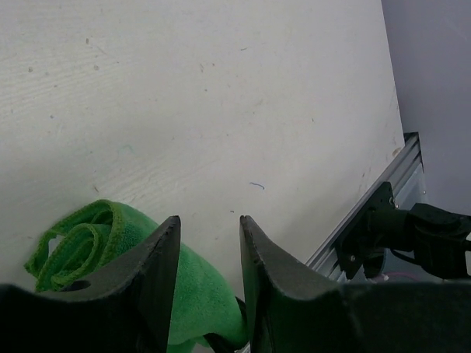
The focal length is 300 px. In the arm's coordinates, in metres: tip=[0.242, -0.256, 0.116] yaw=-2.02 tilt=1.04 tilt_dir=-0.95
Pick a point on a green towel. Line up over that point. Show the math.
Green towel: pixel (103, 228)
Going straight down, the gripper lands at: (123, 202)
Gap right in the picture ≈ -0.024 m
Gap up in the picture ≈ -0.014 m
Picture right, in the arm's axes = (cos(yaw), sin(yaw)) = (cos(-2.02), sin(-2.02)) = (-0.434, -0.901)
Picture up, in the arm's axes = (-sin(yaw), cos(yaw)) = (0.901, -0.434)
Move = gap right × picture right + gap up × picture up = -0.024 × (-0.434, -0.901) + (-0.014) × (0.901, -0.434) = (-0.002, 0.028) m
New position = tip + move = (0.242, -0.256) + (-0.002, 0.028) = (0.240, -0.228) m
Distance to move = √((-0.002)² + 0.028²) = 0.028 m
Lined up before moving (within 0.02 m)? 0.028 ≥ 0.02, so no
